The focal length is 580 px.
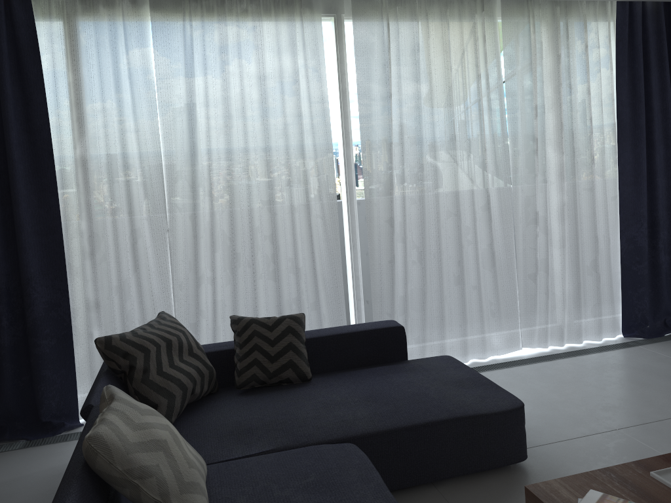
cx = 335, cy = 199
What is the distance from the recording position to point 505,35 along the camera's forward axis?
13.7ft

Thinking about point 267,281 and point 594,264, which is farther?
point 594,264

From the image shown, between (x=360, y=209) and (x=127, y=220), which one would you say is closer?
(x=127, y=220)

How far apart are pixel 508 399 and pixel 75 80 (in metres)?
2.97

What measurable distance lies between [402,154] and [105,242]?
200 cm

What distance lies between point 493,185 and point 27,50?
10.3 feet

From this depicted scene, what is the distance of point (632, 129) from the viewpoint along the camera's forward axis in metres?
4.43

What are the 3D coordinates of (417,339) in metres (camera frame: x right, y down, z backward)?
(0.57, 0.97, -4.03)

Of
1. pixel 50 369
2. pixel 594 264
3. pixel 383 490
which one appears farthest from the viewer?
pixel 594 264

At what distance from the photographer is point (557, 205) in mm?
4273

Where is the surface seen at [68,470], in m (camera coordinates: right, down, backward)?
(-0.75, 0.76, -1.63)

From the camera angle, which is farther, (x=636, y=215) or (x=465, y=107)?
(x=636, y=215)

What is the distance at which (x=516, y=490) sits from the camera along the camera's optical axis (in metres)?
2.45

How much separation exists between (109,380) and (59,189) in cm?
147

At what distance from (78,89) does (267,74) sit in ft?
3.76

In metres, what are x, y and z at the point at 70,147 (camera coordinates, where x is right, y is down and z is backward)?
(-1.61, -0.32, -3.52)

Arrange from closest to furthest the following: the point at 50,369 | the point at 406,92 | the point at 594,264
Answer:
the point at 50,369, the point at 406,92, the point at 594,264

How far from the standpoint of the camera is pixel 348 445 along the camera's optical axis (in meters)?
2.34

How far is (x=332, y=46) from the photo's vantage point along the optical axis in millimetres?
3996

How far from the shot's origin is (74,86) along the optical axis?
136 inches

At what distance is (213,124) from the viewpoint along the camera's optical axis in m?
3.74

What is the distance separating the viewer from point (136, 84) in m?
3.59

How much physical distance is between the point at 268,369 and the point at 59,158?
179 centimetres
